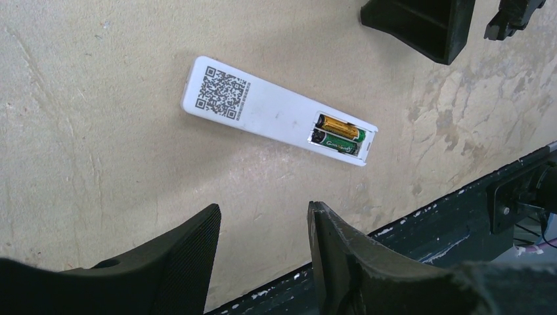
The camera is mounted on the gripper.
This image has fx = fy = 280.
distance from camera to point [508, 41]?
30.1 cm
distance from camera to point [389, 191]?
28.0 cm
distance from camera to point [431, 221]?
31.3 cm
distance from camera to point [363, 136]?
22.6 cm
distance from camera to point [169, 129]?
18.4 cm
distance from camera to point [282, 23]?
19.8 cm
